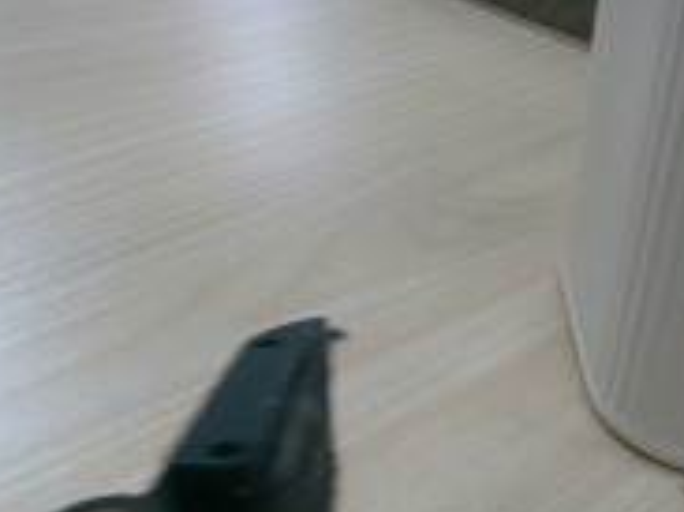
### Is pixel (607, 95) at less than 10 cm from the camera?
No

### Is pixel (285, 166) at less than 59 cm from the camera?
Yes

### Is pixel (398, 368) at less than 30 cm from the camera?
Yes

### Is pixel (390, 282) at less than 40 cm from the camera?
Yes

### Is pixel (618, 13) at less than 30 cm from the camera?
Yes

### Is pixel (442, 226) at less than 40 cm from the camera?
Yes

